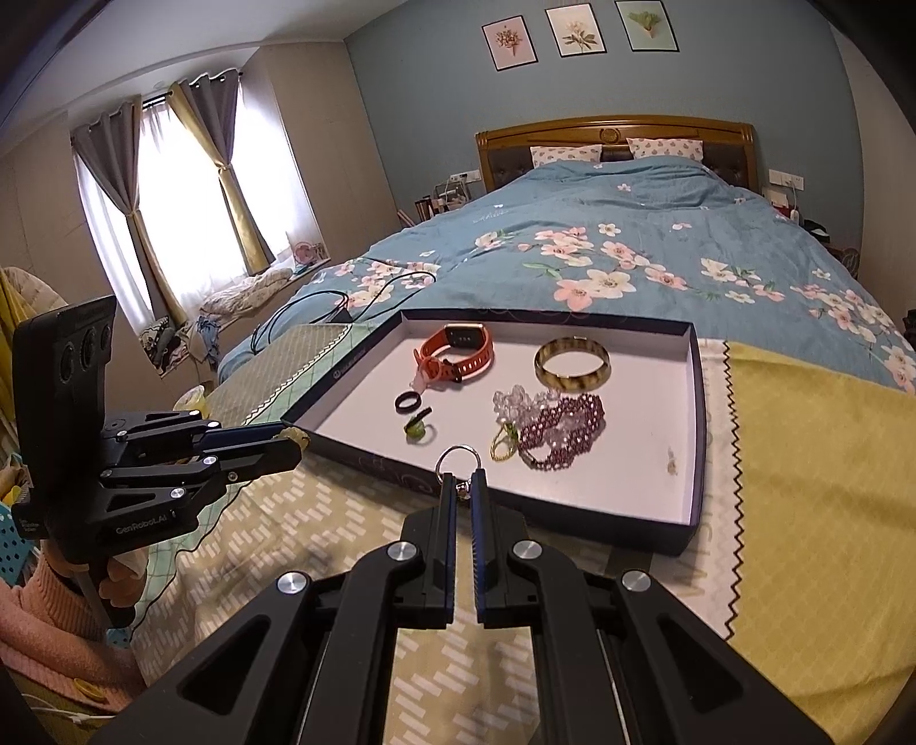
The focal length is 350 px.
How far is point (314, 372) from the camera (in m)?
0.389
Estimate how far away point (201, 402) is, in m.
0.365
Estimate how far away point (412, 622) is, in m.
0.067
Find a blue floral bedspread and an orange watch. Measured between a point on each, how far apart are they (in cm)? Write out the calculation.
Blue floral bedspread: pixel (647, 236), depth ≈ 74.0 cm
Orange watch: pixel (475, 337), depth ≈ 32.3 cm
Gap in the image plane ≈ 58.4 cm
Depth gap = 74.0 - 32.3 = 41.7 cm
Distance = √(gap in the image plane² + depth gap²) = √(58.4² + 41.7²) = 71.8 cm
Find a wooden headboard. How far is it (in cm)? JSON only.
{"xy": [501, 143], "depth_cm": 187.6}
